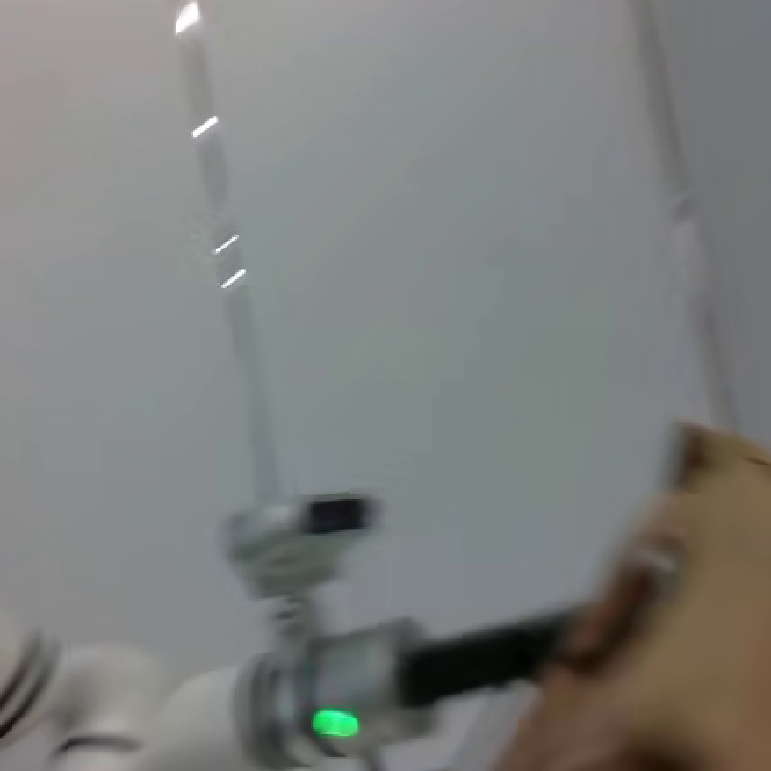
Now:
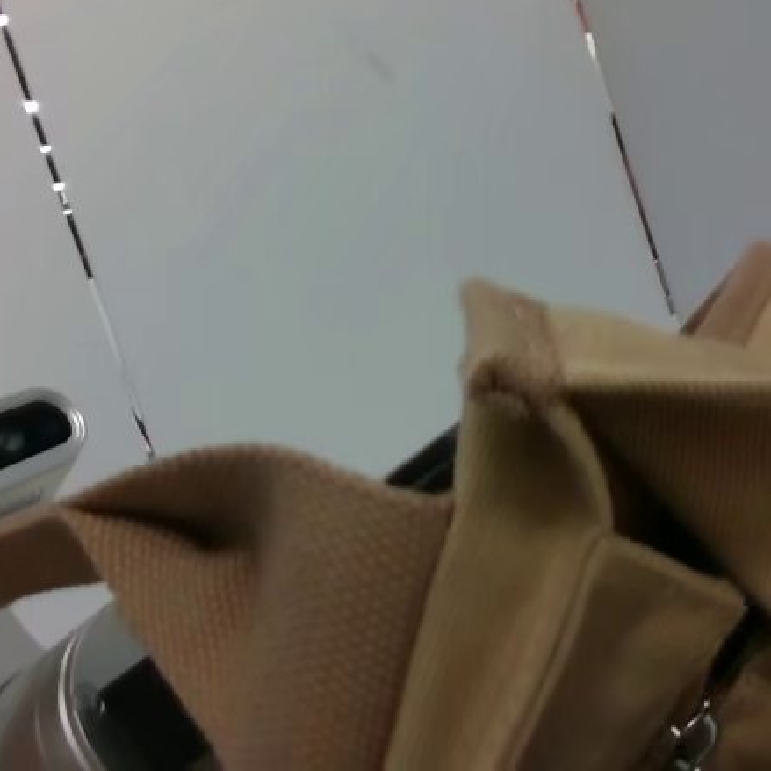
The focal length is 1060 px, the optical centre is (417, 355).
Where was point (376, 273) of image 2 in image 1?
[476, 443]
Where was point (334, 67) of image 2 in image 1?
[457, 273]
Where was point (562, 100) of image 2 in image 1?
[644, 311]
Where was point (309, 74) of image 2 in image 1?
[436, 278]
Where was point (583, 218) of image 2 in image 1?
[656, 411]
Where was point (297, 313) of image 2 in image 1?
[408, 472]
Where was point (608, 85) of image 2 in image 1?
[684, 301]
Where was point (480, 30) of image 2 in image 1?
[579, 250]
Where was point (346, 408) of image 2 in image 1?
[441, 556]
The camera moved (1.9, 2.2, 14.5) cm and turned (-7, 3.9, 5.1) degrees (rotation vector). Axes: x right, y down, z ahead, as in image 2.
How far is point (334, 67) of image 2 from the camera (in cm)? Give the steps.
Match in image 1: (457, 273)
Lens distortion: small
Without the rotation = (457, 273) rotated by (7, -3.9, -5.1) degrees = (371, 141)
Parallax in y = 141 - 67 = 74 px
Pixels from centre = 141 - 355 = -214 px
Depth = (focal length × move down - pixels from centre × move ahead) / parallax = (1060 × 2.2 - (-214) × 14.5) / 74 = (2332 - (-3103)) / 74 = 5435 / 74 = 73.4 cm
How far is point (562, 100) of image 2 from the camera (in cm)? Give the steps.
Match in image 1: (644, 311)
Lens distortion: small
Without the rotation = (644, 311) rotated by (7, -3.9, -5.1) degrees = (562, 164)
Parallax in y = 164 - 100 = 64 px
Pixels from centre = 164 - 355 = -191 px
Depth = (focal length × move down - pixels from centre × move ahead) / parallax = (1060 × 2.2 - (-191) × 14.5) / 64 = (2332 - (-2769.5)) / 64 = 5101.5 / 64 = 79.7 cm
